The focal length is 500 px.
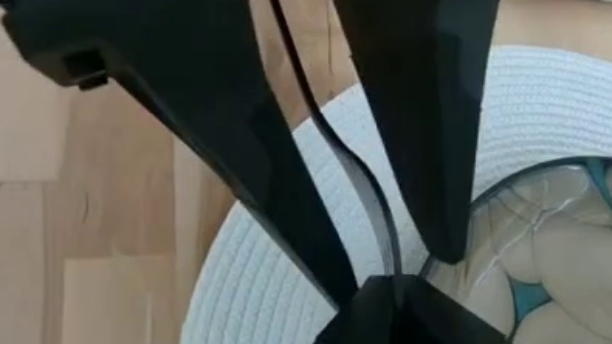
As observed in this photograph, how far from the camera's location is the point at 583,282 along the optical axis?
0.724 ft

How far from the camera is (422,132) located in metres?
0.106

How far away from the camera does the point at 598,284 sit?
0.221 metres

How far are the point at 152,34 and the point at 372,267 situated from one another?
0.168 m

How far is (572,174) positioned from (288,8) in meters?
0.163

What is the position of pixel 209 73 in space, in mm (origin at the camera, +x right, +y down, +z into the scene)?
(-14, -15, 78)

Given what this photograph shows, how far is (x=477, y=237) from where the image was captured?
0.699ft

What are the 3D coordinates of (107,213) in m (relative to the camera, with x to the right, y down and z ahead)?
(-0.083, 0.018, 0.218)

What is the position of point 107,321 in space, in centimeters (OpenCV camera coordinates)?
(-7.9, 6.0, 20.1)

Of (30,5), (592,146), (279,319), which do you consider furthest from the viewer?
(592,146)

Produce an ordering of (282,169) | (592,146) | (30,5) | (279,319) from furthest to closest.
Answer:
(592,146) → (279,319) → (282,169) → (30,5)

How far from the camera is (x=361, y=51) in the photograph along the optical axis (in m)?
0.121

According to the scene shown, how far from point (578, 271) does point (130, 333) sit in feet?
0.652

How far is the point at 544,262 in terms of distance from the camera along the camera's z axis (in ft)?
0.725

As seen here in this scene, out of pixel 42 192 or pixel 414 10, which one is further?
pixel 42 192

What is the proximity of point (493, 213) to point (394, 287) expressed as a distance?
0.447 feet

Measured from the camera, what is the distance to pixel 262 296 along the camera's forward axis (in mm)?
210

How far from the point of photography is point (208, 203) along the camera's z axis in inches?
8.83

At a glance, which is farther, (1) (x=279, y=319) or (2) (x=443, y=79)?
(1) (x=279, y=319)

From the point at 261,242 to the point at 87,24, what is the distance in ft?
0.519

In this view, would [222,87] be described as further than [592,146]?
No

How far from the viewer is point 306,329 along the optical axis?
0.679ft

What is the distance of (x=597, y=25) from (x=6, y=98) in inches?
12.44
